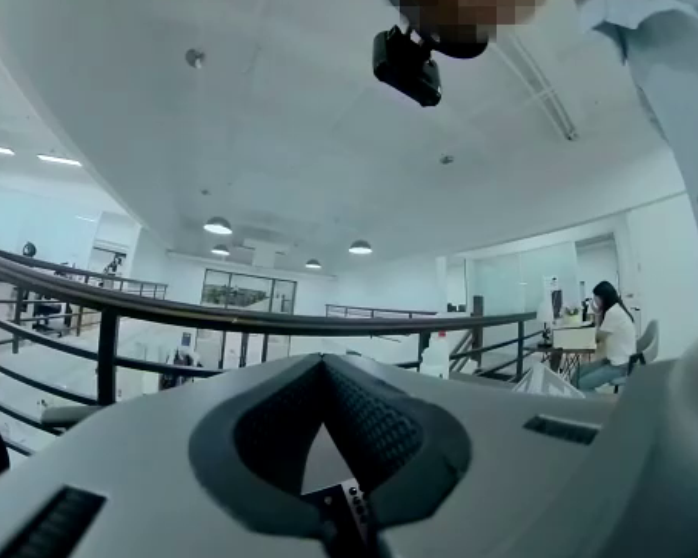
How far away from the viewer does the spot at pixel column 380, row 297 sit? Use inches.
238.7 in.

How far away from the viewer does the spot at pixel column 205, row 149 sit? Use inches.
119.8 in.

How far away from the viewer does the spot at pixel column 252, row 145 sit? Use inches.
121.5 in.

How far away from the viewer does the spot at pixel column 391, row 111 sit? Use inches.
99.2 in.

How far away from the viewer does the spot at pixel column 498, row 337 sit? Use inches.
174.0 in.

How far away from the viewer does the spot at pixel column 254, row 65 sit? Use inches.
68.6 in.

